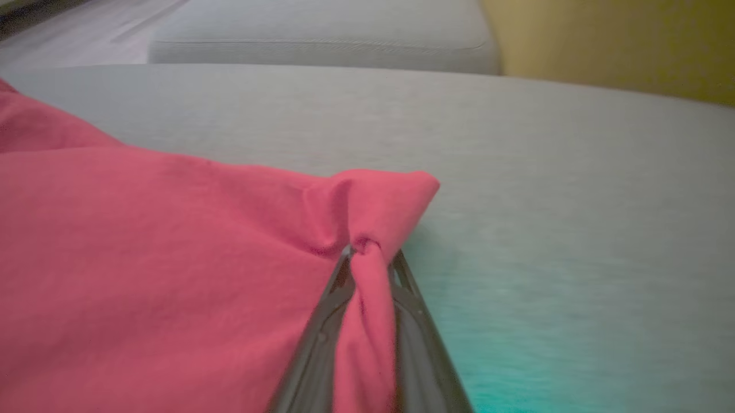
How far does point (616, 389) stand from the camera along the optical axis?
0.083 metres

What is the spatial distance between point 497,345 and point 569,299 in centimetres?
3.4

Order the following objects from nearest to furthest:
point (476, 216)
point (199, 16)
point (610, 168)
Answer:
point (476, 216), point (610, 168), point (199, 16)

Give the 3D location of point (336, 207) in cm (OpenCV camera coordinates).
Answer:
(-1.2, -0.8, 10.6)

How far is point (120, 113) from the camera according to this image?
0.190 meters

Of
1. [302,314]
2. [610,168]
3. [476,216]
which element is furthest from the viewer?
[610,168]

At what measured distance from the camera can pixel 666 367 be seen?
0.285 ft

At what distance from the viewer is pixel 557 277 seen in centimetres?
10.6

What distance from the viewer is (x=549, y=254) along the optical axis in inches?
4.42

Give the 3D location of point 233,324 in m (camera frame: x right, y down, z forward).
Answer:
(-0.041, 0.029, 0.085)

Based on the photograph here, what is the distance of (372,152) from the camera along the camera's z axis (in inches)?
5.95

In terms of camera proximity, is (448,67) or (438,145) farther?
(448,67)

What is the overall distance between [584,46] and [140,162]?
0.434m

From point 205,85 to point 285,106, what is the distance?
8.6cm

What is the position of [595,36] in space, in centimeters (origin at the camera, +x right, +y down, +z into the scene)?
(25.2, -21.5, 30.0)

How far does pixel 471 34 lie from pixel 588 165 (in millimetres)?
346

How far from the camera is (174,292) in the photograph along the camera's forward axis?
0.090 m

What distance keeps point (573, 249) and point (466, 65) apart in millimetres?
369

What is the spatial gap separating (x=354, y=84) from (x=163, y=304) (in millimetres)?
189

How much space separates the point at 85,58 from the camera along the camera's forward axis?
4.021ft

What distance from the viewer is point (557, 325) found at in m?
0.095

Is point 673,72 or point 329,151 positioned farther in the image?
point 673,72
